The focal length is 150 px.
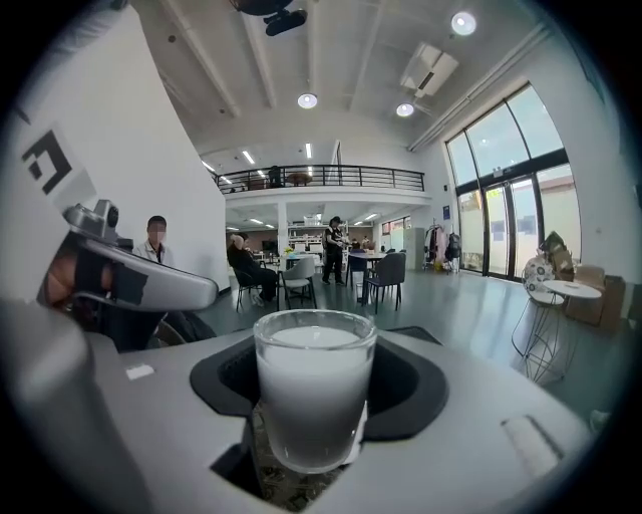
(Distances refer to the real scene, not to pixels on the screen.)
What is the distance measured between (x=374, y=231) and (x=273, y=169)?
195.93 inches

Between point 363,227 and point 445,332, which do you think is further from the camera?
point 363,227

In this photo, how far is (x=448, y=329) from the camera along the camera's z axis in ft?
4.080

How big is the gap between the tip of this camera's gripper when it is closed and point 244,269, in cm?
207.8

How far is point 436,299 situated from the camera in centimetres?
201.9

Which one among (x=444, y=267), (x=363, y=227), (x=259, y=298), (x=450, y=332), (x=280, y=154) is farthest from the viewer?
(x=363, y=227)

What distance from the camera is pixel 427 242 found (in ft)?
13.312

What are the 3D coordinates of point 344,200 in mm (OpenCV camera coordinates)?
(707, -1591, 4104)

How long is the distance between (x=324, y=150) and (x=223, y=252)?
5.066m

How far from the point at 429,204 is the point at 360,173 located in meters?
2.521

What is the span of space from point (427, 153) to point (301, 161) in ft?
15.881

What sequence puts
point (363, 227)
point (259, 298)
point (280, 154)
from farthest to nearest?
1. point (363, 227)
2. point (280, 154)
3. point (259, 298)

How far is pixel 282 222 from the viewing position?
13.393 feet

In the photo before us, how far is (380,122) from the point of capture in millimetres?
3901

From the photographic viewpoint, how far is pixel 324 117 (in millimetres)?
3839

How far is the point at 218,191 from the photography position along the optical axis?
8.000ft

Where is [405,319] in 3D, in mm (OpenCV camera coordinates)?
(1045, 768, 1614)

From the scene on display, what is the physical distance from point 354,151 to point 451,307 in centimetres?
488.6

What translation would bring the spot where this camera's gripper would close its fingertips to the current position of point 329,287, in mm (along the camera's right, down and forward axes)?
(209, 582, 2928)

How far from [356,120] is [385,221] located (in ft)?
13.416

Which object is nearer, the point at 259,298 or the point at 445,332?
the point at 445,332

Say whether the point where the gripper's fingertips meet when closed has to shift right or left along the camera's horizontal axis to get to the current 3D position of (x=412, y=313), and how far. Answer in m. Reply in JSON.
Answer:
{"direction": "right", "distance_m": 1.227}

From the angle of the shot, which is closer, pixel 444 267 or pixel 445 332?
pixel 445 332

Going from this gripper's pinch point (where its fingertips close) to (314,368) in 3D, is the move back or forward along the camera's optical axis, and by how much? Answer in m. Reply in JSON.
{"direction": "back", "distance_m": 0.034}

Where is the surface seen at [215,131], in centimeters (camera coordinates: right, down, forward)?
(-356.2, -428.5, 364.9)

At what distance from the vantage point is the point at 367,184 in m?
4.326

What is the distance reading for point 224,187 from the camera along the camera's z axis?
4.475m
